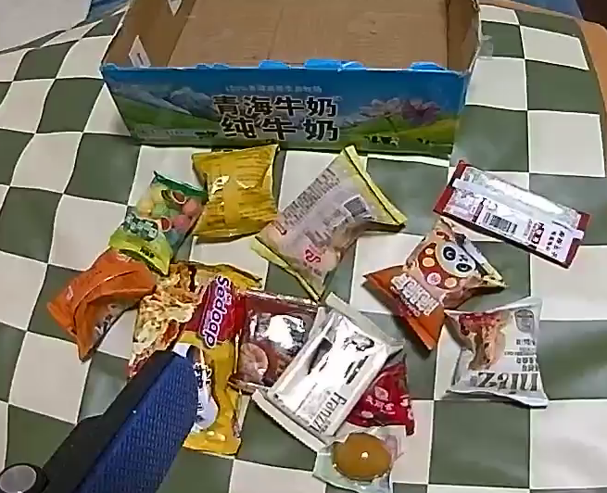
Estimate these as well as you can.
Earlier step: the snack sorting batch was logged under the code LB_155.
**Question:** Work out how far the spot at pixel (471, 468) is from the camera's viewpoint. I need it in centimeters.
**Answer:** ~42 centimeters

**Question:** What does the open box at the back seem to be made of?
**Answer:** It seems to be made of cardboard.

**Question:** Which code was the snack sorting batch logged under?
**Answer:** LB_155

**Question:** Quick one: depth of the spot at (201, 333), in centimeters?
**Answer:** ~49 centimeters

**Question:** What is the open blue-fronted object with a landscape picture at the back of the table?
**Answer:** It is an open milk carton box.

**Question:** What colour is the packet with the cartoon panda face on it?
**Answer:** The packet with the panda face is mostly orange.

